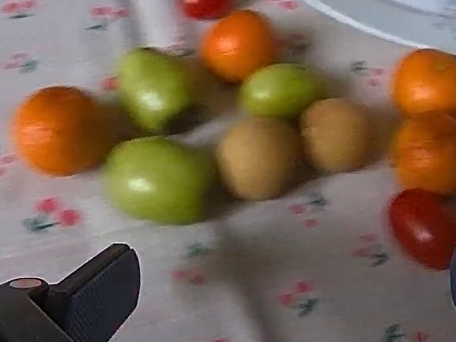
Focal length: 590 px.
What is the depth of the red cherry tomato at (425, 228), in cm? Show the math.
Actual size: about 2.0 cm
Edge pixels: (401, 247), (449, 210)
Apparent size = sqrt((449 - 401)^2 + (247 - 210)^2) = 61 px
Depth = focal length * actual size / apparent size = 590 * 2.0 / 61 = 19.3 cm
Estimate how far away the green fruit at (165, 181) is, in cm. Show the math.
Actual size: about 3.4 cm
Edge pixels: (105, 166), (207, 192)
Apparent size = sqrt((207 - 105)^2 + (192 - 166)^2) = 105 px
Depth = focal length * actual size / apparent size = 590 * 3.4 / 105 = 19.1 cm
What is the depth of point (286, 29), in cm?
25.7
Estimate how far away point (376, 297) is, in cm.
18.3
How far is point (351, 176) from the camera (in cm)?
21.1
